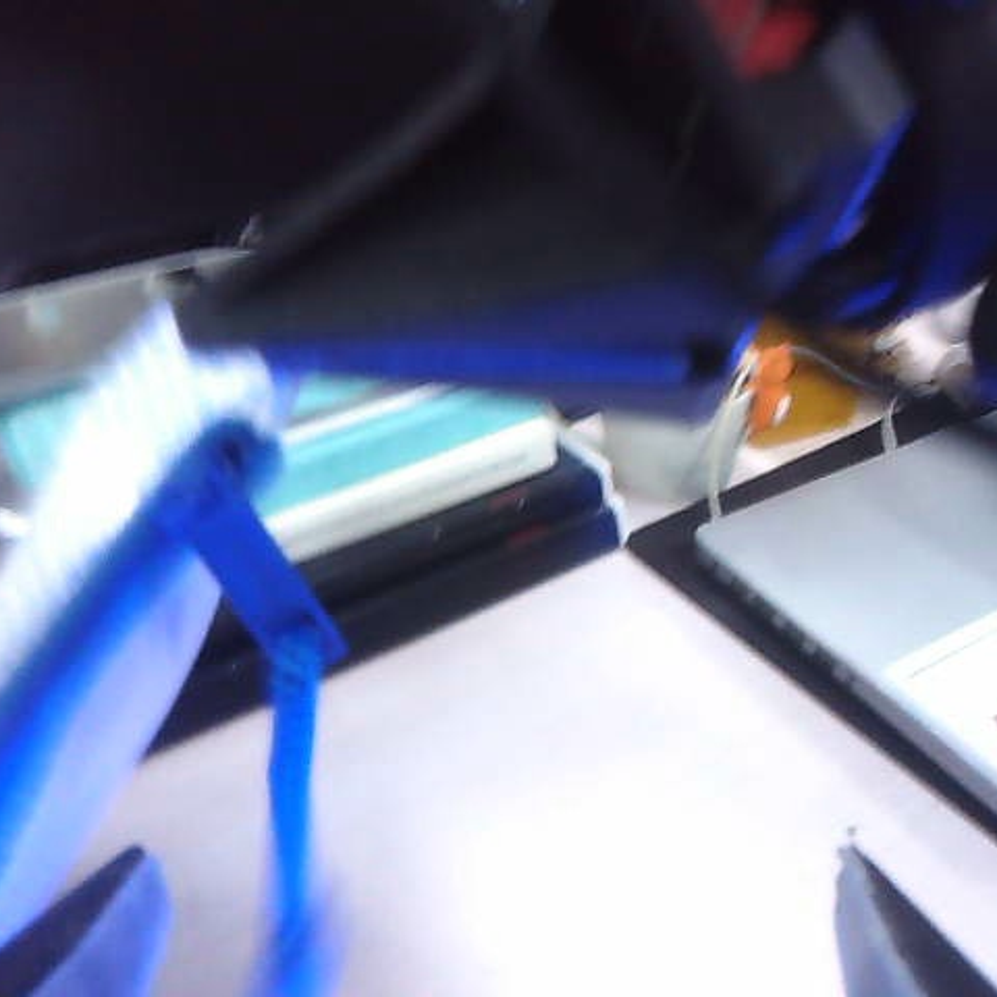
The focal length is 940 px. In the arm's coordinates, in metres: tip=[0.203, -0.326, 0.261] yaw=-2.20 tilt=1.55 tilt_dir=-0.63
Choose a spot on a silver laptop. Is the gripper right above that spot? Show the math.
Silver laptop: at (939, 603)
Spot straight below the gripper: below the picture
Offset right in the picture ≈ 0.169 m
Offset up in the picture ≈ 0.307 m
Picture right, in the arm's axes = (cos(yaw), sin(yaw)) = (cos(-2.20), sin(-2.20)) = (-0.589, -0.808)
Picture up, in the arm's axes = (-sin(yaw), cos(yaw)) = (0.808, -0.589)
Move = offset right × picture right + offset up × picture up = 0.169 × (-0.589, -0.808) + 0.307 × (0.808, -0.589) = (0.149, -0.317) m
New position = tip + move = (0.203, -0.326) + (0.149, -0.317) = (0.352, -0.643) m
Distance to move = √(0.149² + (-0.317)²) = 0.350 m
Lined up (within 0.02 m)? 0.350 ≥ 0.02, so no
